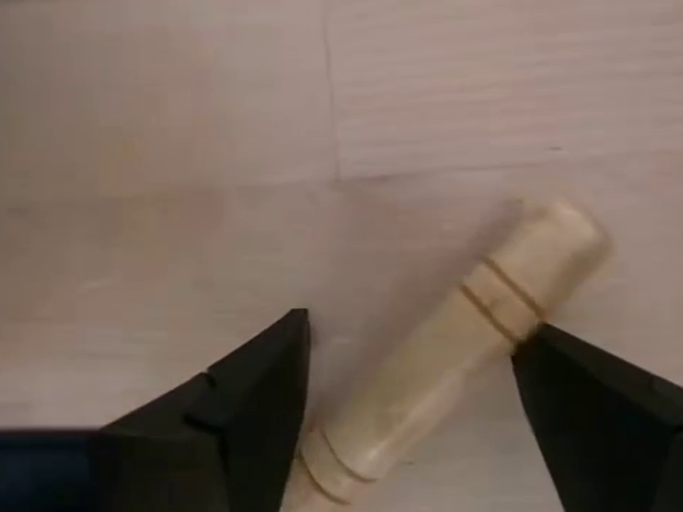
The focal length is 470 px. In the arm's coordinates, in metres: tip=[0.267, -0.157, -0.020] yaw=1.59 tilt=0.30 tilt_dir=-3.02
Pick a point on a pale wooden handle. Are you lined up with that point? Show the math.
Pale wooden handle: at (491, 313)
Spot straight below the gripper: (417, 335)
Error right in the image ≈ 0.013 m
Error up in the image ≈ 0.009 m
Image right, in the arm's axes = (cos(yaw), sin(yaw)) = (cos(1.59), sin(1.59)) = (-0.019, 1.000)
Image up, in the arm's axes = (-sin(yaw), cos(yaw)) = (-1.000, -0.019)
Move = error right × image right + error up × image up = 0.013 × (-0.019, 1.000) + 0.009 × (-1.000, -0.019) = (-0.009, 0.013) m
Goal = tip + move = (0.267, -0.157) + (-0.009, 0.013) = (0.258, -0.144) m
Distance to move = √((-0.009)² + 0.013²) = 0.016 m
Lined up (within 0.02 m)? 0.016 < 0.02, so yes
